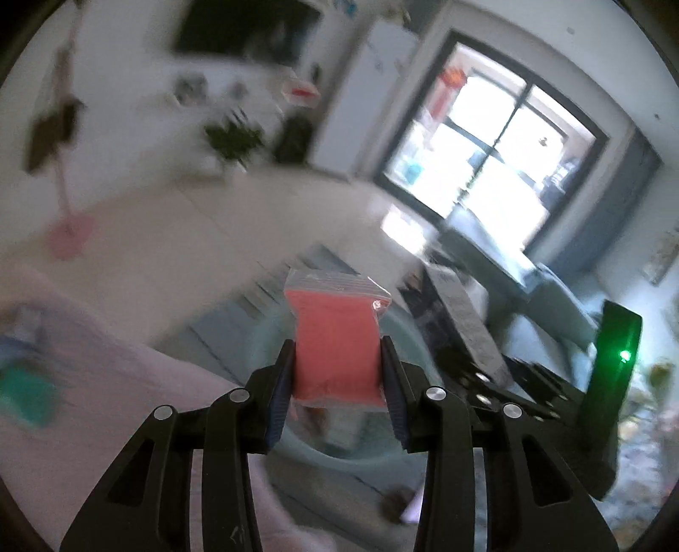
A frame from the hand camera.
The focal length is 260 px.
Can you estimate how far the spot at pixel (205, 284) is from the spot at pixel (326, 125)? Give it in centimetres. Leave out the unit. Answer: 185
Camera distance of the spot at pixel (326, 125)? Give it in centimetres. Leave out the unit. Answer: 210
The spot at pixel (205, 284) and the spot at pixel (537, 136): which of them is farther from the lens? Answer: spot at pixel (537, 136)
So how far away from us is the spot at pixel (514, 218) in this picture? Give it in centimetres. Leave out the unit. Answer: 238
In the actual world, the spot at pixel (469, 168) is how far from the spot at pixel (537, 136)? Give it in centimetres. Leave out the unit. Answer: 104
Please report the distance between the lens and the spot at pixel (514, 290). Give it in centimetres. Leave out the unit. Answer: 144
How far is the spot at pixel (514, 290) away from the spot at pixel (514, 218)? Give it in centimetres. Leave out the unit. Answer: 146
